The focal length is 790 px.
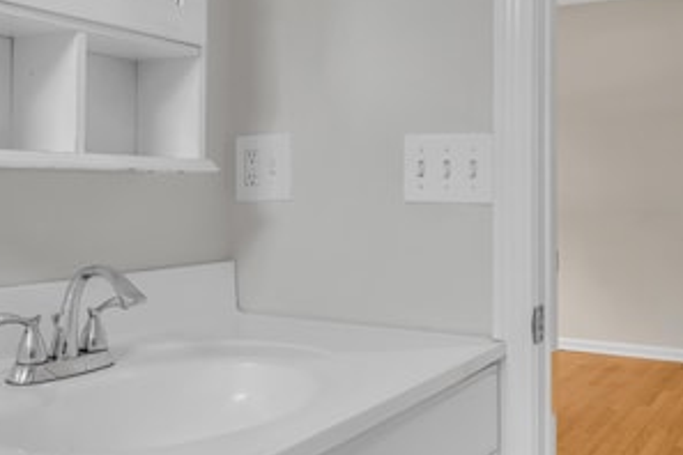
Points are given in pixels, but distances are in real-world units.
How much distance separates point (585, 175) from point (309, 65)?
4172 mm

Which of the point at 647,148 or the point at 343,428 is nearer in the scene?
the point at 343,428

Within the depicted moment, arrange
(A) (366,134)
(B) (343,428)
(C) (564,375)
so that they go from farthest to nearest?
(C) (564,375), (A) (366,134), (B) (343,428)

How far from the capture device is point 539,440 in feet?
4.02

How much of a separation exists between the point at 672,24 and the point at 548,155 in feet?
13.7

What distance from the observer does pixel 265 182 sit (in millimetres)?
1431

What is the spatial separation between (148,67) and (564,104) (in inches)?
171

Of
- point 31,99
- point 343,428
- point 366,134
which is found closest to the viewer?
point 343,428

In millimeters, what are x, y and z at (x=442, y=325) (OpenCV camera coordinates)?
(162, 153, 1265)

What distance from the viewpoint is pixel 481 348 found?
118 cm

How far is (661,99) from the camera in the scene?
193 inches

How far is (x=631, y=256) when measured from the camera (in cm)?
505

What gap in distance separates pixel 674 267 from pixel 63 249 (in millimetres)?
4465

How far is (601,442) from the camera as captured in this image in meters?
3.44

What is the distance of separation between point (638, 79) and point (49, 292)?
457 centimetres

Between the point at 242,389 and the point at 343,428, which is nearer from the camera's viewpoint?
the point at 343,428

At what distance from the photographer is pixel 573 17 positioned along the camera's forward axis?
5.18 metres

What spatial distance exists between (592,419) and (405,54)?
2976mm

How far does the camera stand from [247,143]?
4.76 ft

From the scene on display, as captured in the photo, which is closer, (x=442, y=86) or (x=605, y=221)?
(x=442, y=86)

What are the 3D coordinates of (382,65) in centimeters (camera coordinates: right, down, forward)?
(7, -27, 129)

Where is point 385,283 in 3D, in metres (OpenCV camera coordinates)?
(0.07, 0.09, 1.32)

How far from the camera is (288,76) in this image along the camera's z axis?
1.40 meters
